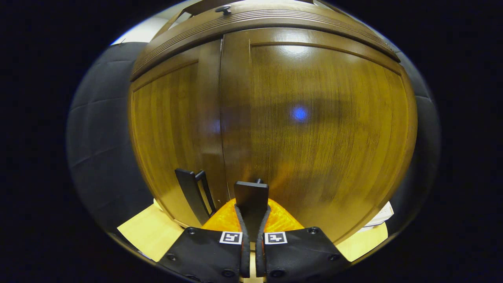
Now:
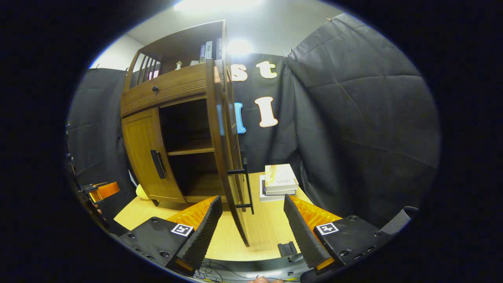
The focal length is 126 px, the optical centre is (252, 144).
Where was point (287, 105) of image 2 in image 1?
hidden
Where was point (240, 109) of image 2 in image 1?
hidden
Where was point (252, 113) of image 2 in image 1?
hidden
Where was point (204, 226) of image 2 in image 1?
on the gripper
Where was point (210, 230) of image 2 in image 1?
on the gripper
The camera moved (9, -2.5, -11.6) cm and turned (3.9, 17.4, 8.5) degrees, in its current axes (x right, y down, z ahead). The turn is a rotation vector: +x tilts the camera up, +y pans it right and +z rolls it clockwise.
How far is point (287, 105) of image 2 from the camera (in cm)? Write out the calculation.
In image 1: hidden, so can't triangulate
Estimated depth ~ 96.9 cm
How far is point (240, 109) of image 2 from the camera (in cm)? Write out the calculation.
In image 1: hidden, so can't triangulate
Estimated depth ~ 94.2 cm
